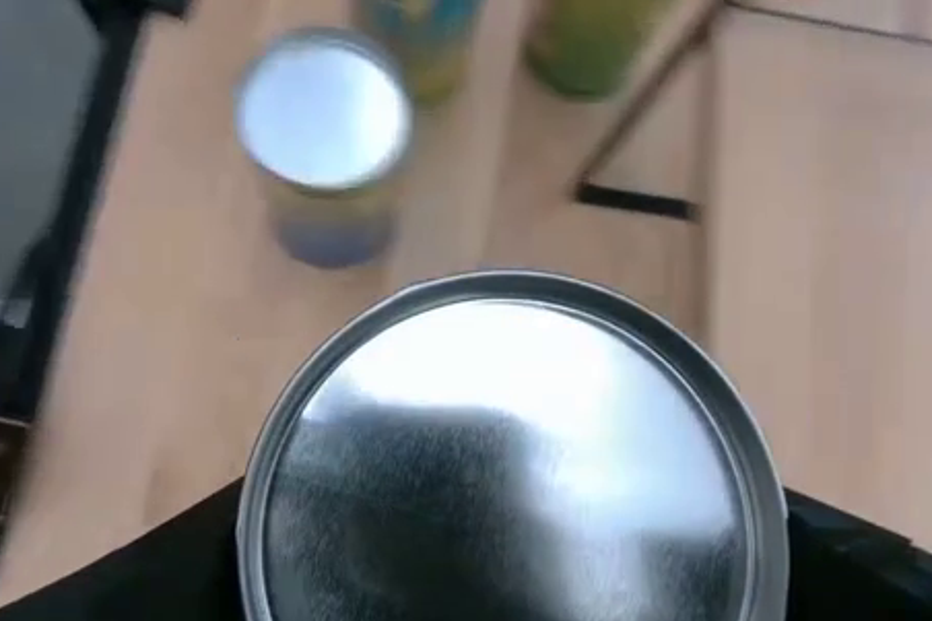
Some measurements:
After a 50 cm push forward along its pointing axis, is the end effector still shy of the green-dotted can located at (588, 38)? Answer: no
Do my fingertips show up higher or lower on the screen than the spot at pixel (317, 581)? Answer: The fingertips are higher in the image.
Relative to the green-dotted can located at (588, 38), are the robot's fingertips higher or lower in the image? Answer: The robot's fingertips are lower in the image.
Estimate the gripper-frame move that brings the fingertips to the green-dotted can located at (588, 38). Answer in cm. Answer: Using the gripper's own axes, the move from the fingertips to the green-dotted can located at (588, 38) is 6.3 cm to the right, 9.6 cm up and 26.7 cm forward.
